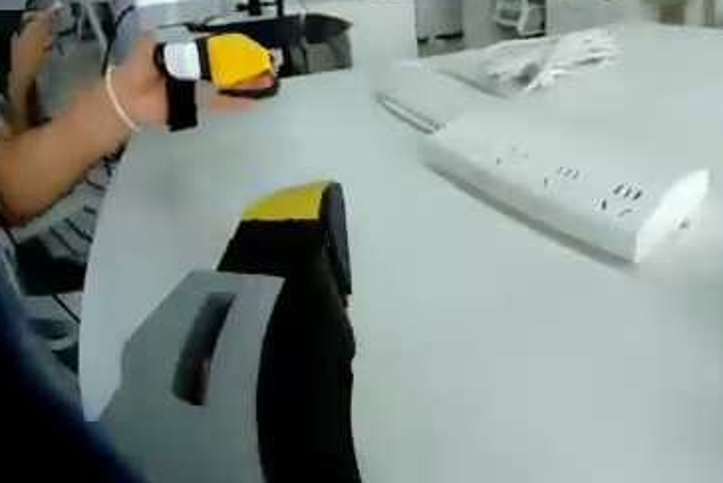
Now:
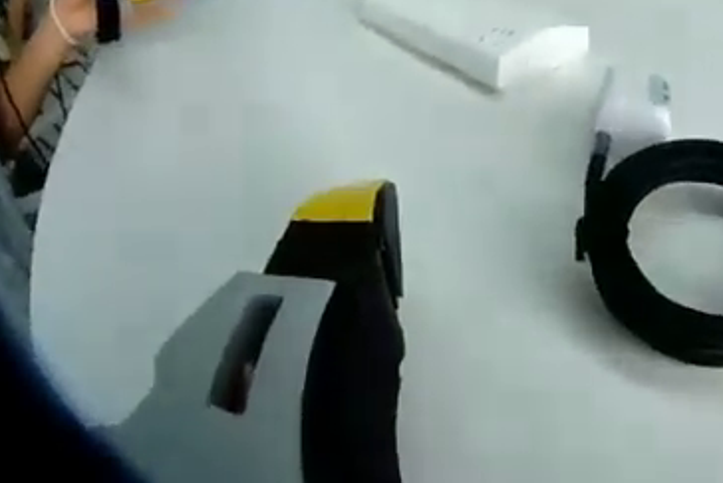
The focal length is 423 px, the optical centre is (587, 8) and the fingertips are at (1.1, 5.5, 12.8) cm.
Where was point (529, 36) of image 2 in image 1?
[660, 199]
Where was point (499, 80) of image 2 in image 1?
[636, 255]
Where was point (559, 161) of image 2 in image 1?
out of view
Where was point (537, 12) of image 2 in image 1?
[634, 149]
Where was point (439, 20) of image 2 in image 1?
[541, 177]
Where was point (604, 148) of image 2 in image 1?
out of view
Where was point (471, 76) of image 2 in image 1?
[599, 248]
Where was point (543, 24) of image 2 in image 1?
[664, 178]
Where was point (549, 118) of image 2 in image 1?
[698, 292]
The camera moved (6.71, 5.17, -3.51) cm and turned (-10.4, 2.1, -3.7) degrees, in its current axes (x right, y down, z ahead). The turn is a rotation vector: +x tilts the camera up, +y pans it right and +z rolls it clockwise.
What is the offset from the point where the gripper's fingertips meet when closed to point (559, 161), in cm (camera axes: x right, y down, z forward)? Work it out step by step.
Same point in image 1: out of view, so can't triangulate
Depth by eye ≈ 20.8 cm
Right of the camera ≈ -1.5 cm
Down from the camera ≈ 7.9 cm
From the fingertips = (right, down, depth) - fingertips = (-1.5, 7.9, 20.8) - (1.1, 5.5, 12.8) = (-2.6, 2.4, 8.0) cm
Would closing now pinch that exact spot? no
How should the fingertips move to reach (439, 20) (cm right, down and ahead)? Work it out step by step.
Same point in image 1: (541, 177)
Lens distortion: small
With the camera's turn undone = (541, 177) rotated by (10.4, -2.1, 3.7) degrees = (520, 90)
Shift in x = 520 - 439 = 81 px
Pixels from centre = 520 - 587 = -67 px
Depth = (focal length · move right - pixels from centre · move ahead) / shift = (423 · 6.71 - (-67) · (-3.51)) / 81 = (2838.33 - 235.17) / 81 = 2603.16 / 81 = 32.1 cm
Right of the camera ≈ -11.7 cm
Down from the camera ≈ 0.9 cm
From the fingertips = (right, down, depth) - fingertips = (-11.7, 0.9, 32.1) - (1.1, 5.5, 12.8) = (-12.8, -4.6, 19.3) cm
Would closing now pinch that exact spot? no
